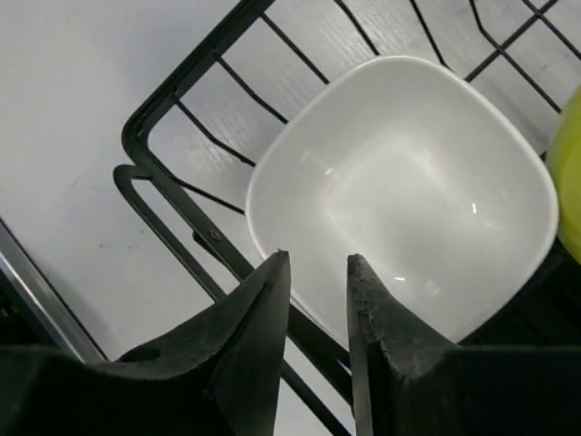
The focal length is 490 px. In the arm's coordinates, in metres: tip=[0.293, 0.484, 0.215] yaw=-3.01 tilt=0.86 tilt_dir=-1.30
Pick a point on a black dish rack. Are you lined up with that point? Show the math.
Black dish rack: at (564, 307)
Going straight down, the gripper lands at: (350, 239)
Offset right in the image ≈ 0.116 m
Offset up in the image ≈ -0.050 m
Image right, in the arm's axes = (cos(yaw), sin(yaw)) = (cos(-3.01), sin(-3.01)) = (-0.991, -0.131)
Image up, in the arm's axes = (-sin(yaw), cos(yaw)) = (0.131, -0.991)
Move = offset right · image right + offset up · image up = 0.116 · (-0.991, -0.131) + (-0.050) · (0.131, -0.991) = (-0.122, 0.034) m
New position = tip + move = (0.293, 0.484) + (-0.122, 0.034) = (0.171, 0.518) m
Length of the move = √((-0.122)² + 0.034²) = 0.127 m
Lined up (within 0.02 m)? 0.127 ≥ 0.02, so no
